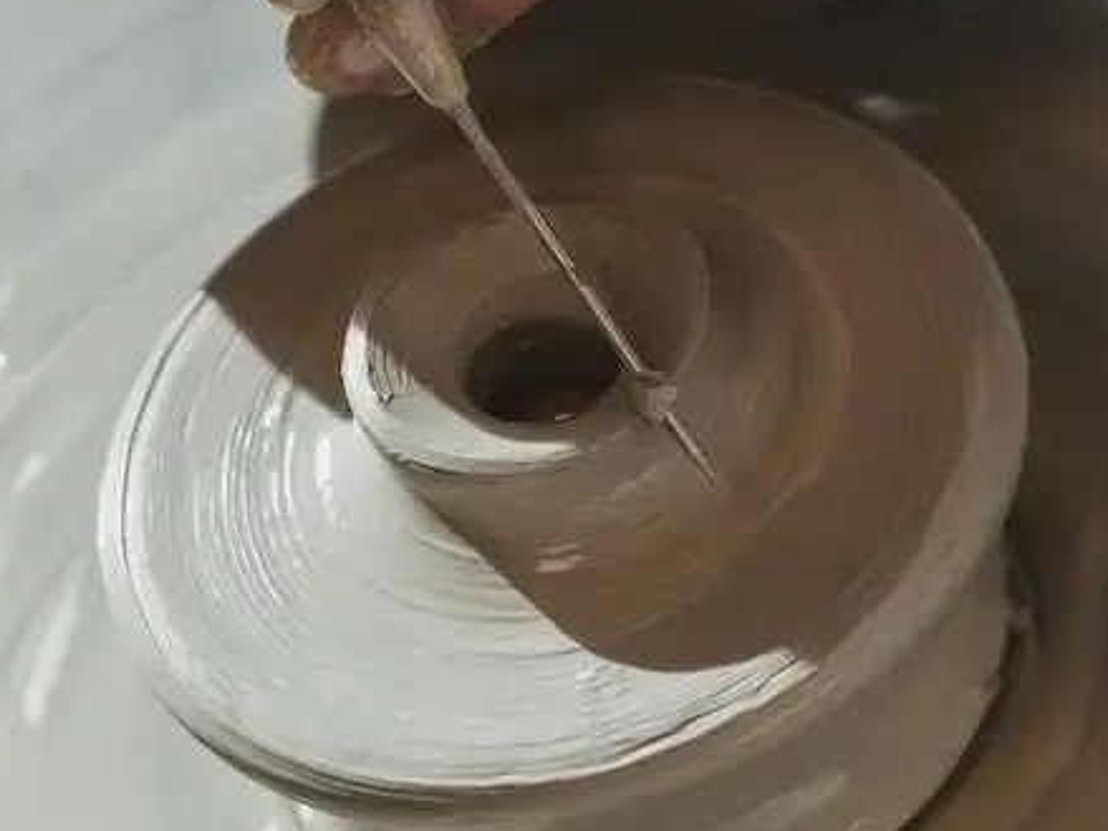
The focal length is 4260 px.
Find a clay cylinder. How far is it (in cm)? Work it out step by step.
Location: (576, 536)
Edges: (162, 693), (1018, 357)
Size in pixels = sqrt((1018 - 162)^2 + (693 - 357)^2) = 920 px
Real size ≈ 7.6 cm
Distance from the camera = focal length * real size / size in pixels = 4260 * 7.6 / 920 = 35.2 cm
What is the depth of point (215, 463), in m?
0.368
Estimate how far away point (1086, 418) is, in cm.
38.3
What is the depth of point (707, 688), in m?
0.337
